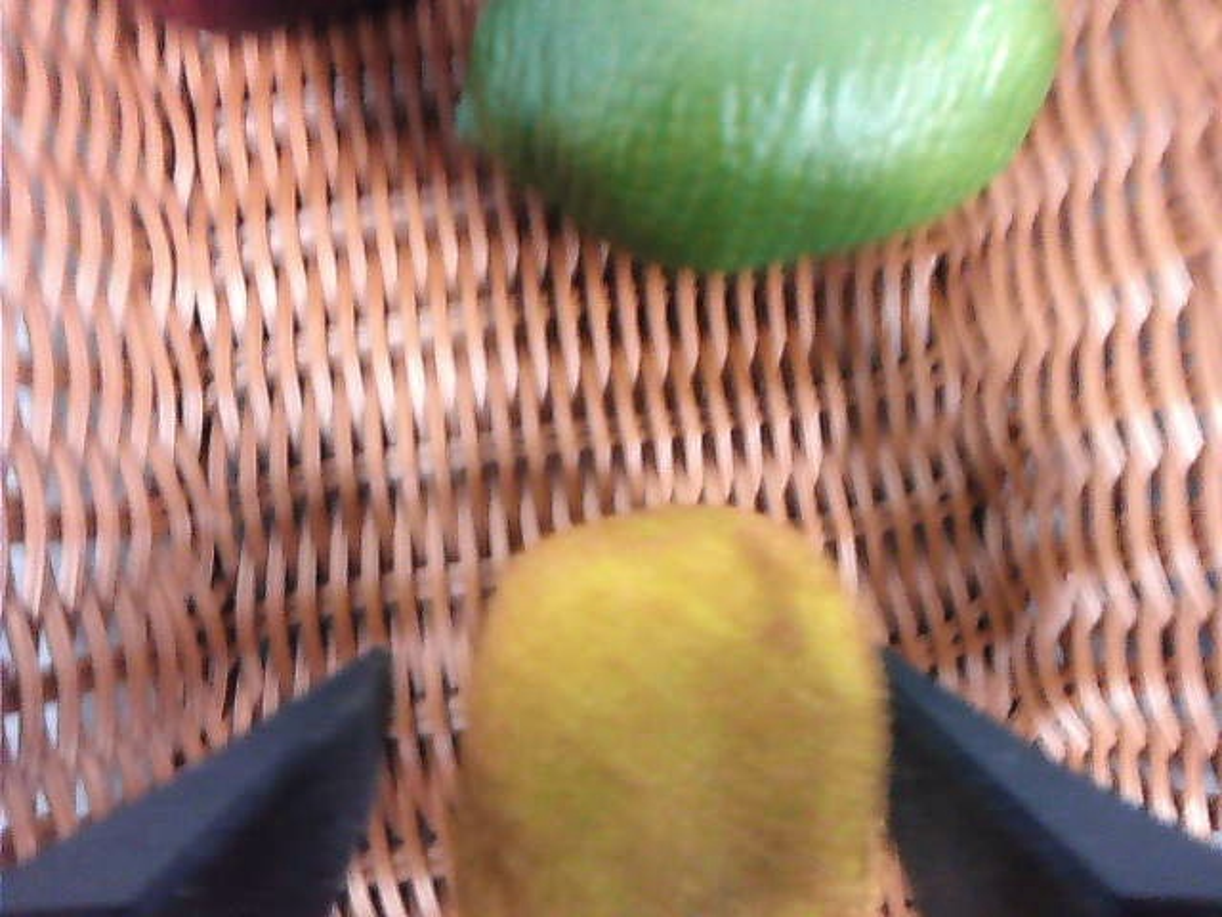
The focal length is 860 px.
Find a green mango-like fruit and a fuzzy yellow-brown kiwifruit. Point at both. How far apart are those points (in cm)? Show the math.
Green mango-like fruit: at (764, 117), depth ≈ 10.7 cm
Fuzzy yellow-brown kiwifruit: at (671, 707), depth ≈ 9.4 cm
Offset in the image plane ≈ 7.0 cm
Depth offset = 10.7 − 9.4 = 1.3 cm
Distance = √(offset in the image plane² + depth offset²) = √(7.0² + 1.3²) = 7.1 cm
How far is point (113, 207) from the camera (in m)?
0.136
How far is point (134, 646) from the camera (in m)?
0.127
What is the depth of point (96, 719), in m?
0.121
